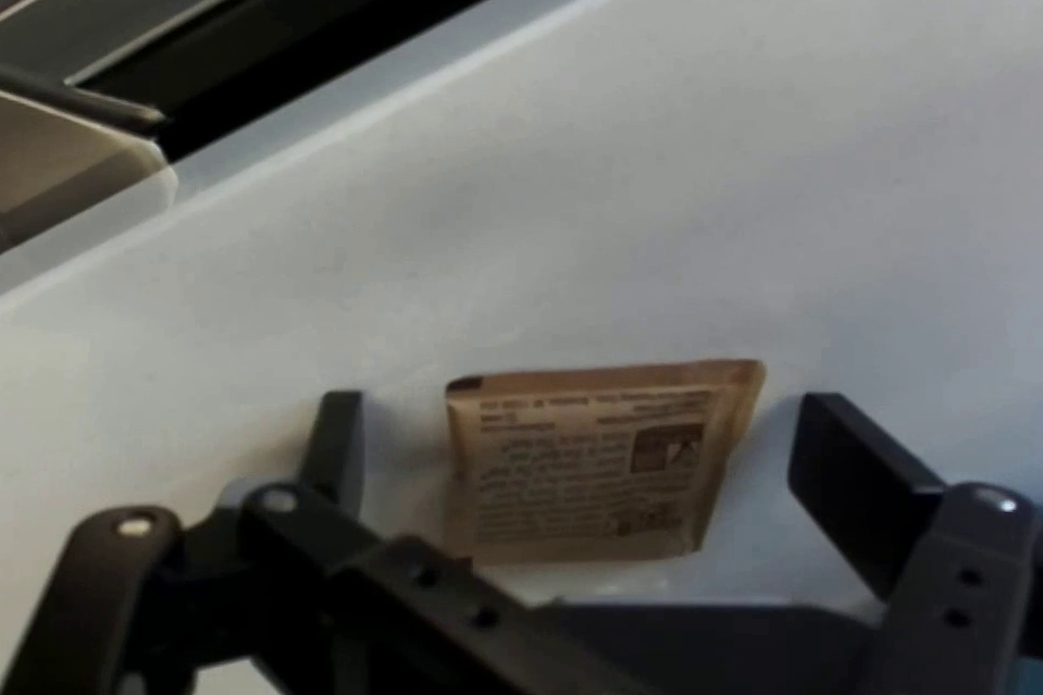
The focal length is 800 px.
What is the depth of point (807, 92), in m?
0.133
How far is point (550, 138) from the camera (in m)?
0.134
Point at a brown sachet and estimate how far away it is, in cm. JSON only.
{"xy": [596, 461], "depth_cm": 15.3}
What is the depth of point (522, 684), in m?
0.072
